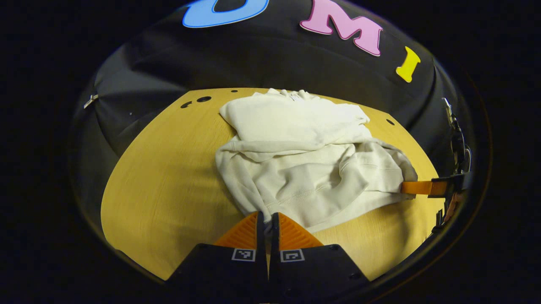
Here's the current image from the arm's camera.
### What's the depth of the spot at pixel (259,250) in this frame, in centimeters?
7.2 cm from the camera.

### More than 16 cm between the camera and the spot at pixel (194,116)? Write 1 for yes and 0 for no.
1

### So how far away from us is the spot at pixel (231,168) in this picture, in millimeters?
About 192 mm from the camera.

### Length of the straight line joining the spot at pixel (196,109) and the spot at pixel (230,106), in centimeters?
About 14.9 cm apart.

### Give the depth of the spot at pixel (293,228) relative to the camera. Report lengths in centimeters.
Estimated at 10.4 cm.

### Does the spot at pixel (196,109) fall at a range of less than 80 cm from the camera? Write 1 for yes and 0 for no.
1

